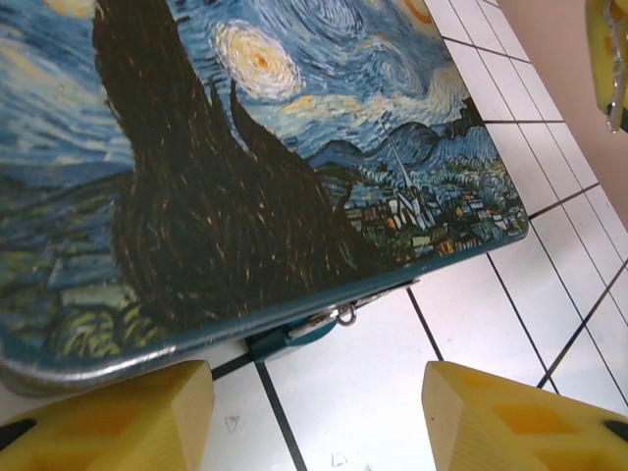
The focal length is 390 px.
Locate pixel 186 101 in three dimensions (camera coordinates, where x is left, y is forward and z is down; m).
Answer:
(0.025, 0.077, -0.027)

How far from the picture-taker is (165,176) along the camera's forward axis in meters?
0.07

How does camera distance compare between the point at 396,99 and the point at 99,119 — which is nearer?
the point at 99,119

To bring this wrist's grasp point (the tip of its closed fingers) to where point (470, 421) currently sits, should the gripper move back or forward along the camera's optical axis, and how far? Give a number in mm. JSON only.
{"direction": "back", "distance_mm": 26}

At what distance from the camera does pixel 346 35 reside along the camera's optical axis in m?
0.12

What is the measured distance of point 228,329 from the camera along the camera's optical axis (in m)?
0.07

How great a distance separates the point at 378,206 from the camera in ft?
0.33

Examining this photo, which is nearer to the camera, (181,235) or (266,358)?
(181,235)

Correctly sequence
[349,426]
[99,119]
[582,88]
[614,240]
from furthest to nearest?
[582,88] → [614,240] → [349,426] → [99,119]

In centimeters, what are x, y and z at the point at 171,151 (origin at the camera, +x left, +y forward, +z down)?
(2.6, 7.1, -1.6)

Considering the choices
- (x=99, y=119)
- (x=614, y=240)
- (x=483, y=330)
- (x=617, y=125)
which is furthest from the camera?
(x=614, y=240)

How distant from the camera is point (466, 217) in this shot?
4.92 inches

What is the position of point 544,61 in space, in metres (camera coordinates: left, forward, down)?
(-0.356, 0.590, -0.271)

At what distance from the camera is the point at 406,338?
0.645ft

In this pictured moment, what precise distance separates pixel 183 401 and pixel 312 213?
1.83 inches

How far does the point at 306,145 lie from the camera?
9.3 cm

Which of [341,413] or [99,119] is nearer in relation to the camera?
[99,119]

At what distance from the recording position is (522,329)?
10.50 inches

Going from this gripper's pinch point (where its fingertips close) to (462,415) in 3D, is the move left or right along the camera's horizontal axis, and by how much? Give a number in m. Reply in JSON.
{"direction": "right", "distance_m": 0.026}

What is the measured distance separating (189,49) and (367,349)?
143 mm

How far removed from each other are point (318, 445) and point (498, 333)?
0.513 ft

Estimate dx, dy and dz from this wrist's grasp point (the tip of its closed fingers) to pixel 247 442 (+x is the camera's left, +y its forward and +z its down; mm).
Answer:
(23, 38, 36)

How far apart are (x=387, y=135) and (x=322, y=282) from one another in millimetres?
57

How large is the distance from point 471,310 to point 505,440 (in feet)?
0.63

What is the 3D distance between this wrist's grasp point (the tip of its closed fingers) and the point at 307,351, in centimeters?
6.7

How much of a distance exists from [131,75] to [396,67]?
0.10 m

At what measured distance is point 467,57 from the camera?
412mm
